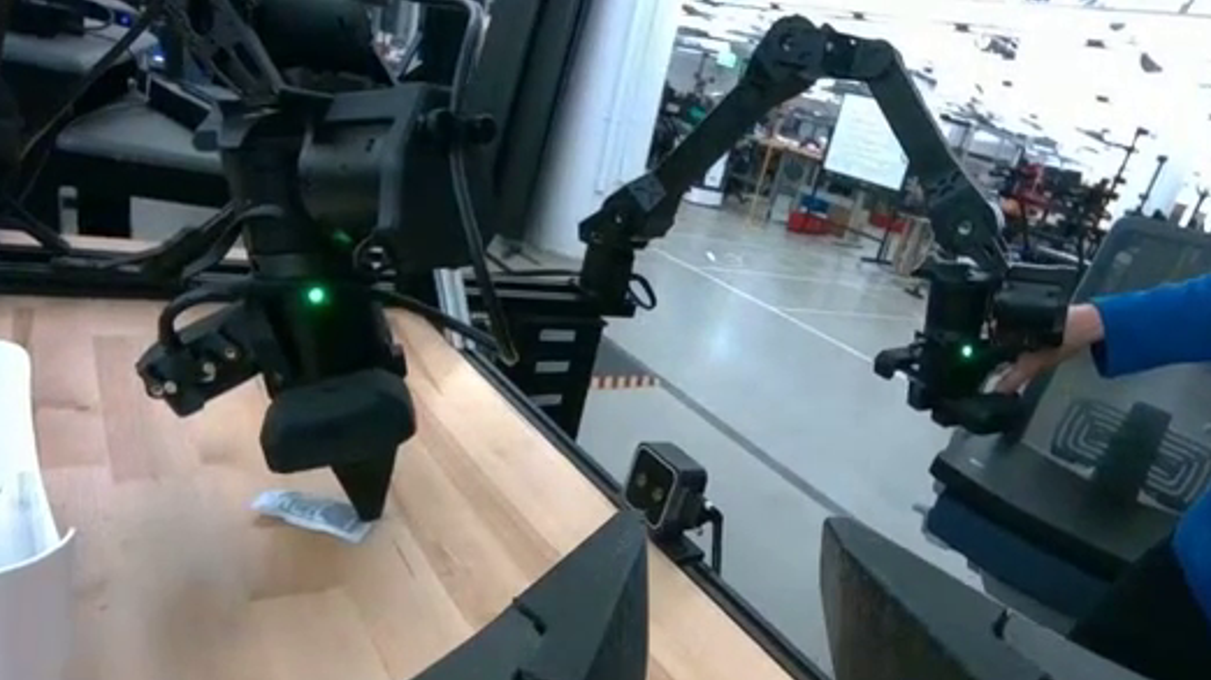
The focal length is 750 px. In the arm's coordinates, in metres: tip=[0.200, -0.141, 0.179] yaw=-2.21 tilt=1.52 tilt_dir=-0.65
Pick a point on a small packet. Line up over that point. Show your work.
Small packet: pixel (321, 514)
Where the gripper would land: below the image
Offset right in the image ≈ -0.146 m
Offset up in the image ≈ 0.223 m
Image right, in the arm's axes = (cos(yaw), sin(yaw)) = (cos(-2.21), sin(-2.21)) = (-0.597, -0.803)
Image up, in the arm's axes = (-sin(yaw), cos(yaw)) = (0.803, -0.597)
Move = offset right × image right + offset up × image up = -0.146 × (-0.597, -0.803) + 0.223 × (0.803, -0.597) = (0.266, -0.016) m
Goal = tip + move = (0.200, -0.141) + (0.266, -0.016) = (0.466, -0.157) m
Length of the move = √(0.266² + (-0.016)²) = 0.266 m
Already lined up (within 0.02 m)? 0.266 ≥ 0.02, so no
